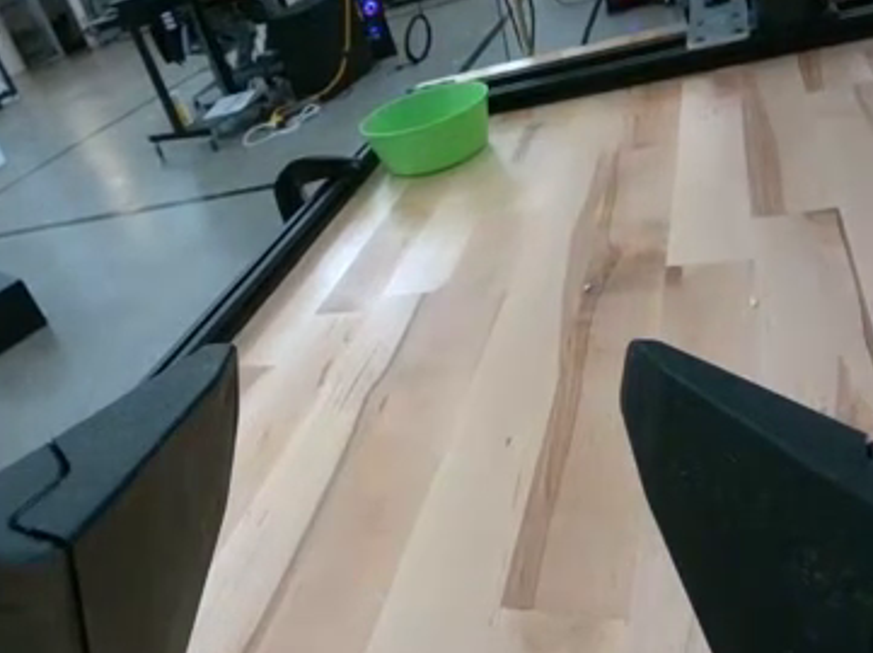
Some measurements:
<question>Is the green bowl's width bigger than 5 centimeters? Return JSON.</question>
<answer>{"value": true}</answer>
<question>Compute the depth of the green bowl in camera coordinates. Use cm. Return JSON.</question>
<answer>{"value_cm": 68.2}</answer>
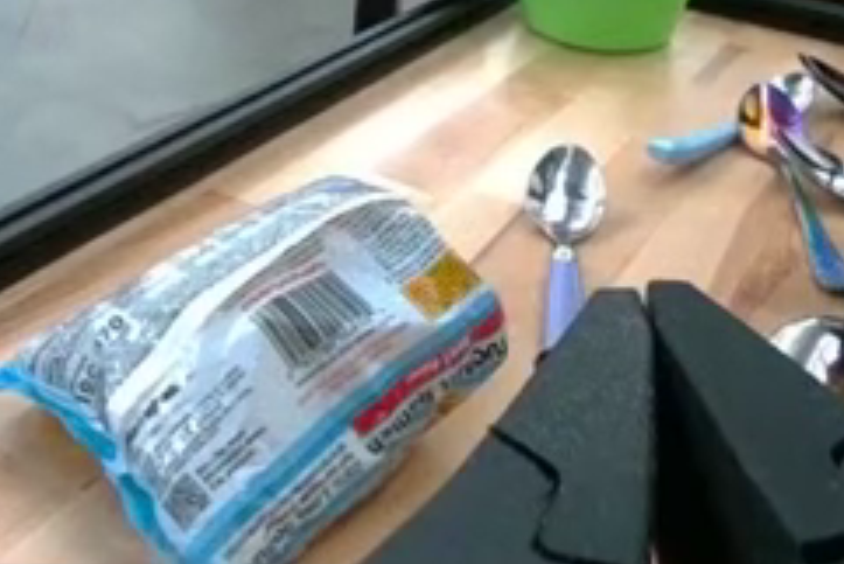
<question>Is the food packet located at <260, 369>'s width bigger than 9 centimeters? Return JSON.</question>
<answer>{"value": true}</answer>
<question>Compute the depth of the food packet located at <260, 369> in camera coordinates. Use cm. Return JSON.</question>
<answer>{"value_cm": 30.1}</answer>
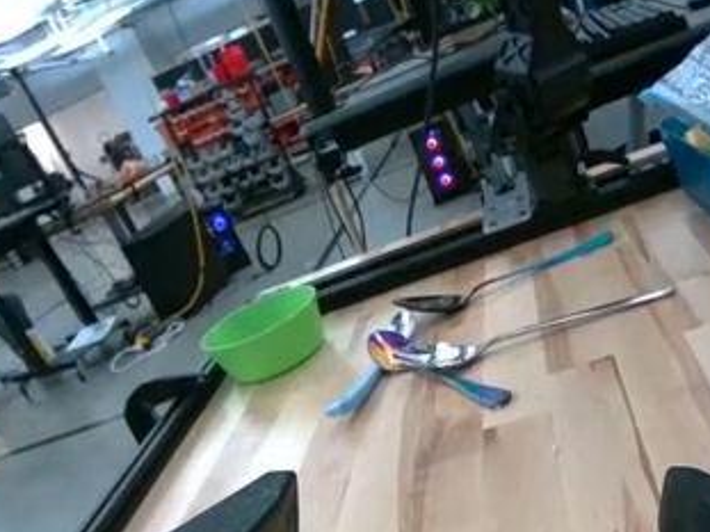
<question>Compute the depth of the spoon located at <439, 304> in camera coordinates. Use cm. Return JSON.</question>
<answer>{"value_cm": 66.2}</answer>
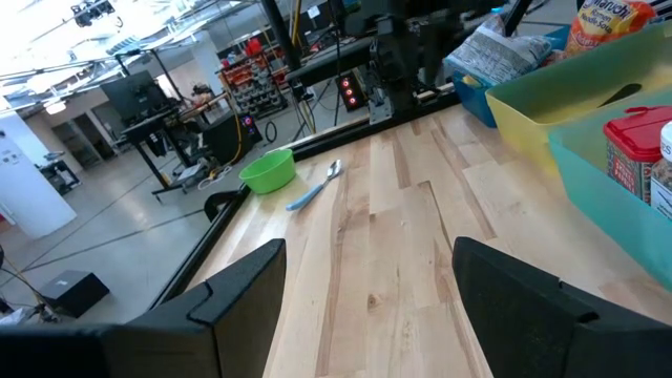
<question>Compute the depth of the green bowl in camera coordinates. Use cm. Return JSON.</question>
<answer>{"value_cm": 67.9}</answer>
